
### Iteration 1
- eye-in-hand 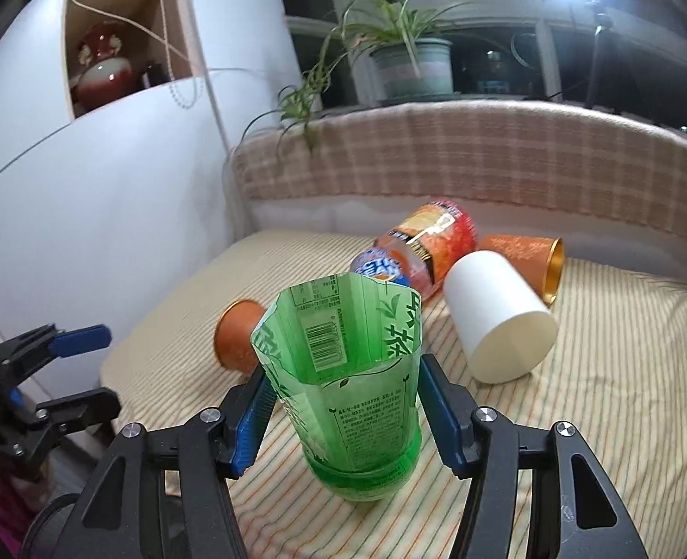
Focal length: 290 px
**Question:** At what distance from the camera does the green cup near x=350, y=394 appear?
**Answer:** Measured from the camera, the green cup near x=350, y=394 is 77 mm away.

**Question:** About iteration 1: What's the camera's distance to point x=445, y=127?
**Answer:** The distance from the camera to point x=445, y=127 is 308 mm.


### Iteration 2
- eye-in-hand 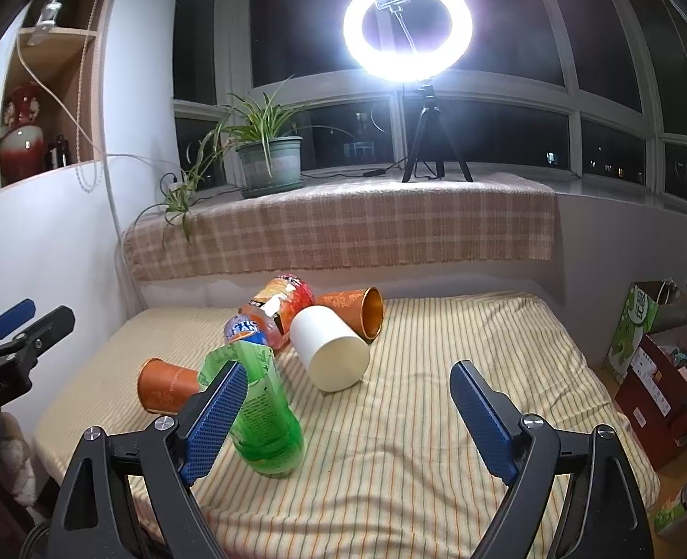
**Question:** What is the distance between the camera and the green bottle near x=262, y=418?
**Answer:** From the viewpoint of this photo, the green bottle near x=262, y=418 is 187 mm away.

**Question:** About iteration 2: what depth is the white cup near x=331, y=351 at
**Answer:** The estimated depth of the white cup near x=331, y=351 from the camera is 289 mm.

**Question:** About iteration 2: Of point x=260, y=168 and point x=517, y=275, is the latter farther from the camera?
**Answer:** No

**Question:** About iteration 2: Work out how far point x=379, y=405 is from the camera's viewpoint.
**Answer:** The depth of point x=379, y=405 is 284 mm.

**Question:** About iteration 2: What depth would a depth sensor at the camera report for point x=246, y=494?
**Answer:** Point x=246, y=494 sits 190 mm from the camera.

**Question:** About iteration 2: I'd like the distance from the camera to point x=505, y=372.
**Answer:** As far as I can tell, point x=505, y=372 is 289 mm from the camera.

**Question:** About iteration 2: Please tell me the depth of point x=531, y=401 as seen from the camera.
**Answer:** In camera coordinates, point x=531, y=401 has a depth of 237 mm.

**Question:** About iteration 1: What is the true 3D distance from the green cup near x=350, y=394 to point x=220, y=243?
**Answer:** A string stretched from the green cup near x=350, y=394 to point x=220, y=243 would measure 599 mm.

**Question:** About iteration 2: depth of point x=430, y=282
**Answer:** Looking through the camera, point x=430, y=282 is about 487 mm away.

